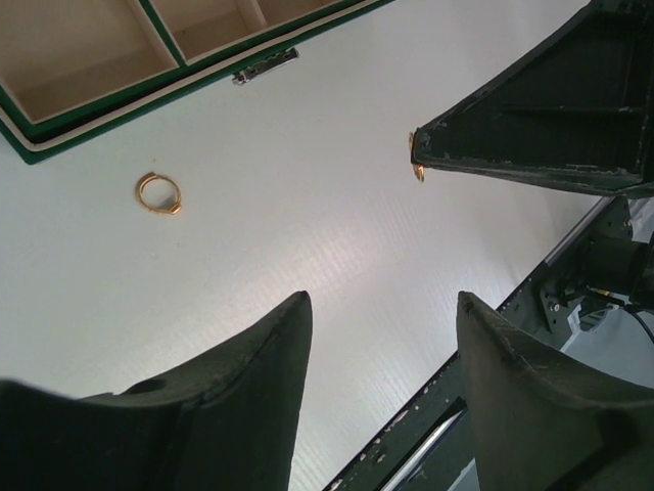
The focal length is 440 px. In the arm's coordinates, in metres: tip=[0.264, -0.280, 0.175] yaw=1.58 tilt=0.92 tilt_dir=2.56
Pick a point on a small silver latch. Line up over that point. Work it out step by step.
Small silver latch: at (284, 56)
Where the gripper would land: (232, 241)
Error right in the picture: about 0.015 m
Error up in the picture: about 0.102 m
Picture right, in the arm's axes = (cos(yaw), sin(yaw)) = (cos(1.58), sin(1.58)) = (-0.009, 1.000)
Picture up, in the arm's axes = (-sin(yaw), cos(yaw)) = (-1.000, -0.009)
Move = error right * picture right + error up * picture up = 0.015 * (-0.009, 1.000) + 0.102 * (-1.000, -0.009) = (-0.102, 0.014) m
Goal = tip + move = (0.264, -0.280) + (-0.102, 0.014) = (0.162, -0.266) m
Distance to move = sqrt((-0.102)^2 + 0.014^2) = 0.103 m
Lined up before the move (within 0.02 m)? 0.103 >= 0.02, so no
